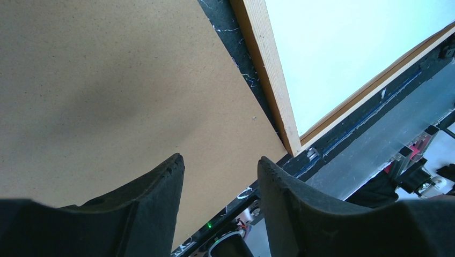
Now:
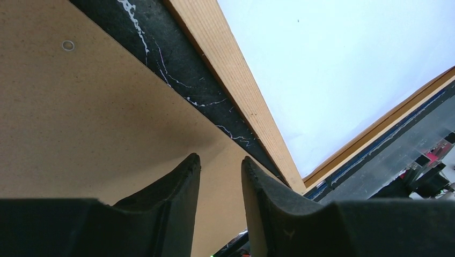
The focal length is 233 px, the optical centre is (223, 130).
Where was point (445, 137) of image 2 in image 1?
[425, 130]
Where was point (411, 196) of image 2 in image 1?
[397, 191]
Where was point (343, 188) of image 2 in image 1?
[333, 166]
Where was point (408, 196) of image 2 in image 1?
[394, 192]
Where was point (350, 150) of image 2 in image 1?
[339, 112]
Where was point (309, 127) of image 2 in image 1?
[304, 77]
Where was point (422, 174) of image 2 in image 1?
[405, 168]
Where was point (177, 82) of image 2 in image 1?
[202, 0]
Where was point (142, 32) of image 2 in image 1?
out of view
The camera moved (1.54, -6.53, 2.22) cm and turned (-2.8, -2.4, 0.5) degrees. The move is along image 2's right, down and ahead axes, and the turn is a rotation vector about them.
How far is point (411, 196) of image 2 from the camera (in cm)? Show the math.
Same point in image 1: (397, 191)
Lens distortion: small
Corrected for the turn = (397, 191) rotated by (2.8, 2.4, -0.5) degrees = (411, 179)
Shift in y = 179 - 196 = -17 px
Pixels from centre = 179 - 130 = 49 px
Depth = (focal length * move down - pixels from centre * move ahead) / shift = (233 * (-6.53) - 49 * 2.22) / (-17) = (-1521.49 - 108.78) / (-17) = -1630.27 / (-17) = 95.9 cm
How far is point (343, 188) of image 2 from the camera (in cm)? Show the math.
Same point in image 1: (333, 166)
Lens distortion: small
Corrected for the turn = (333, 166) rotated by (2.8, 2.4, -0.5) degrees = (345, 154)
Shift in y = 154 - 188 = -34 px
Pixels from centre = 154 - 130 = 24 px
Depth = (focal length * move down - pixels from centre * move ahead) / shift = (233 * (-6.53) - 24 * 2.22) / (-34) = (-1521.49 - 53.28) / (-34) = -1574.77 / (-34) = 46.3 cm
